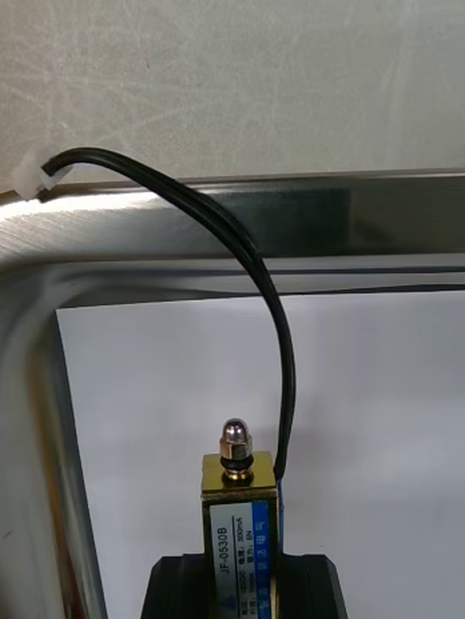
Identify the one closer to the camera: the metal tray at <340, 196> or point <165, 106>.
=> The metal tray at <340, 196>.
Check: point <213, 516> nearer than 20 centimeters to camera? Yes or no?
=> Yes.
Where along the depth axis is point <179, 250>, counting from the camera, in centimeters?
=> About 8 centimeters.
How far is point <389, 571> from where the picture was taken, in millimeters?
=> About 126 millimeters.
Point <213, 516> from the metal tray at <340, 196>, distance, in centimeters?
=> About 6 centimeters.
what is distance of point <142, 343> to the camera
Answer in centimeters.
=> About 12 centimeters.
